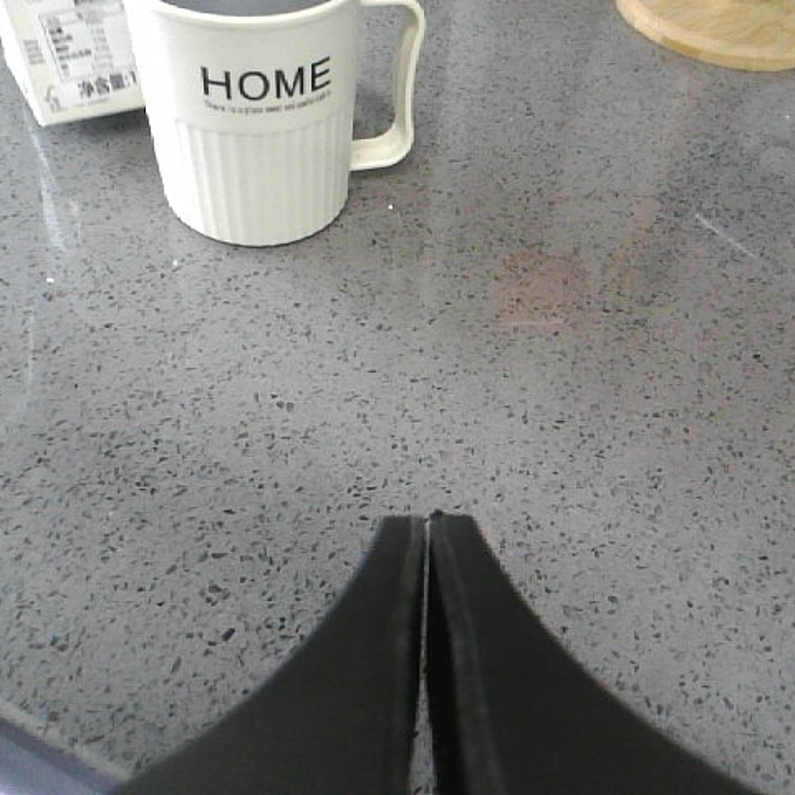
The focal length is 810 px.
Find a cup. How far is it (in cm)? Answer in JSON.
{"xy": [247, 81], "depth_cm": 27.3}
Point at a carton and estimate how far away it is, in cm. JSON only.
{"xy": [67, 48], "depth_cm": 31.2}
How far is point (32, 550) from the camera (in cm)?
23.8
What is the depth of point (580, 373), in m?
0.305
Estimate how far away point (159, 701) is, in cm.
21.5
